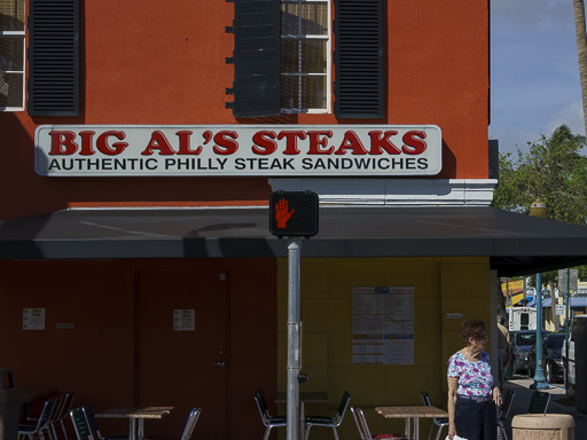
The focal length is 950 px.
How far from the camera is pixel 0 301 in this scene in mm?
12562

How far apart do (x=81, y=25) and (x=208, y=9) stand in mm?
1632

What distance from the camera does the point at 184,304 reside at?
12511mm

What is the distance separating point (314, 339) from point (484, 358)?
149 inches

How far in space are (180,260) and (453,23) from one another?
4730mm

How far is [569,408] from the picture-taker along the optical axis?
58.0 feet

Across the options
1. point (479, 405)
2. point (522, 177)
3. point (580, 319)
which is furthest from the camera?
point (522, 177)

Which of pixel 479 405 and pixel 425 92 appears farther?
pixel 425 92

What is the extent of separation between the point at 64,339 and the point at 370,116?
4850mm

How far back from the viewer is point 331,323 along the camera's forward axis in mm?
11995

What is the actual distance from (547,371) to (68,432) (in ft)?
60.7

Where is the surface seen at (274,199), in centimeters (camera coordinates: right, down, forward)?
(-18, -20, 970)

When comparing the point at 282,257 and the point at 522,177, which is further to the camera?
the point at 522,177

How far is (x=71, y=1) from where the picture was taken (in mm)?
12633

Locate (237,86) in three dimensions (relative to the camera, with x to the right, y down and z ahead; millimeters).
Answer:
(-697, -1703, 12347)

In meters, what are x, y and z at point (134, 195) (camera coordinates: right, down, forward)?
(-2.02, -0.31, 12.50)

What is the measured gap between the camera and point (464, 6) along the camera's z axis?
12.5 meters

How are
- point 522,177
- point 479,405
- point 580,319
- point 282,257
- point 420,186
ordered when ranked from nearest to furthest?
point 479,405 < point 282,257 < point 420,186 < point 580,319 < point 522,177

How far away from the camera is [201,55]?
12.6 m

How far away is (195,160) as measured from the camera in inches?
484

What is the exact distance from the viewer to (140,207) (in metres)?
12.5

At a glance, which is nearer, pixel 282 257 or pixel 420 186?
pixel 282 257

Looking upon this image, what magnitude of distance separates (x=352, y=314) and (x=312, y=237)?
216cm
